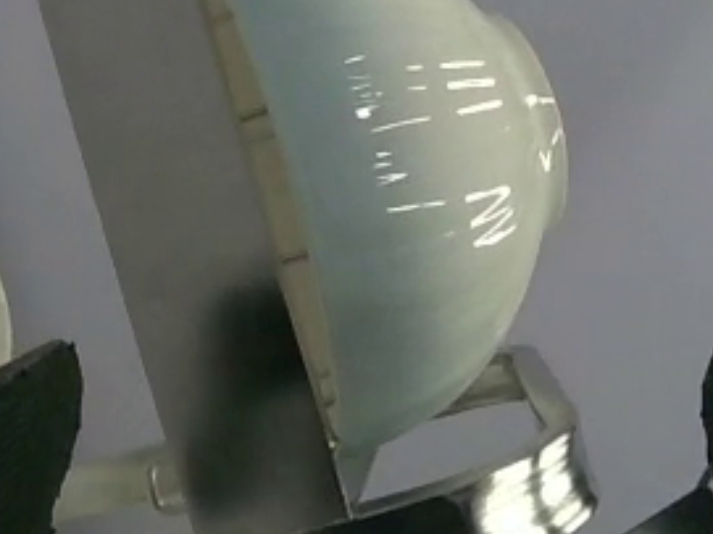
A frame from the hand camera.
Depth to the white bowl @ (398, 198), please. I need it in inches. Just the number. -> 6.9
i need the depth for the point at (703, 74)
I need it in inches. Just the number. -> 35.4
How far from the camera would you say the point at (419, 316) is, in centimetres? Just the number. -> 18.3
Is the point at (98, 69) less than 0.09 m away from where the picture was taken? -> No.
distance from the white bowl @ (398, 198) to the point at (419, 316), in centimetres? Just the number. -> 2.3
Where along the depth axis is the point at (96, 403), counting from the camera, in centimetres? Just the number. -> 94.3
